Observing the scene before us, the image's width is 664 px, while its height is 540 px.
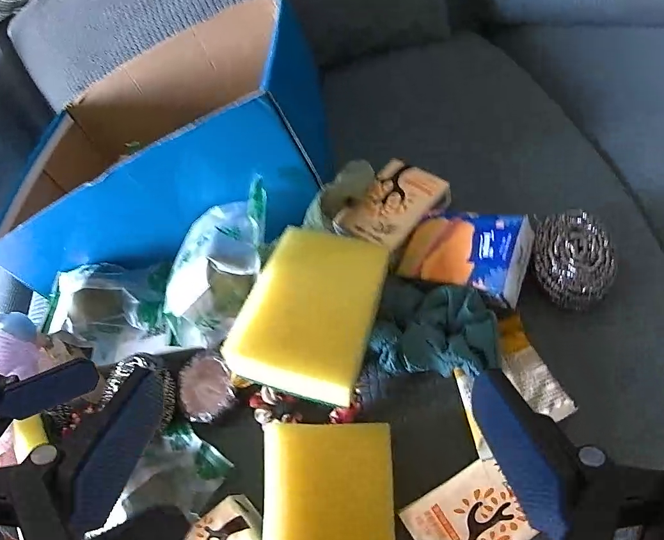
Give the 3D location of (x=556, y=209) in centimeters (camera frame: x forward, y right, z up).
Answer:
(25.8, 16.9, 4.5)

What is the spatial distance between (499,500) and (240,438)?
15.0 cm

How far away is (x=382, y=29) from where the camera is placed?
0.382 m

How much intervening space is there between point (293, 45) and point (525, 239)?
0.771ft

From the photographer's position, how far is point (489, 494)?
0.151 meters

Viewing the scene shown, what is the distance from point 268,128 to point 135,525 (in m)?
0.193

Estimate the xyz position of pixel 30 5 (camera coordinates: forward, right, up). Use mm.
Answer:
(314, -401, 353)

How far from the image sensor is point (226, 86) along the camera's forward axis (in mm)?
403

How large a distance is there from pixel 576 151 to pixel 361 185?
0.199 metres

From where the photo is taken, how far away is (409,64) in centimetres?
39.2

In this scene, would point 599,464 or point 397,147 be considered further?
point 397,147

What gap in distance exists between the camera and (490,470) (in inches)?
6.20

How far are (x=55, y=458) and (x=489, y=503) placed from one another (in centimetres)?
17.3

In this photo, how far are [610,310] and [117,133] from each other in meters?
0.545

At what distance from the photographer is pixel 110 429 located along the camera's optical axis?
75 mm

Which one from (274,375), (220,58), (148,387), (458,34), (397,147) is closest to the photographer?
(148,387)

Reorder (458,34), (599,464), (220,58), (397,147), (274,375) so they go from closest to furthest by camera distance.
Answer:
(599,464) → (274,375) → (397,147) → (220,58) → (458,34)

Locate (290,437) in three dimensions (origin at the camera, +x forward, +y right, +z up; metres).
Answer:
(0.174, -0.019, -0.079)

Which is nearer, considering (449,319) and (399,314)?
(449,319)

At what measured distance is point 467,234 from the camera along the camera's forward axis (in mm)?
214

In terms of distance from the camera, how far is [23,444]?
0.191 metres

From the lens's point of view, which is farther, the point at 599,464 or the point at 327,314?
the point at 327,314

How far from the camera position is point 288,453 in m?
0.170
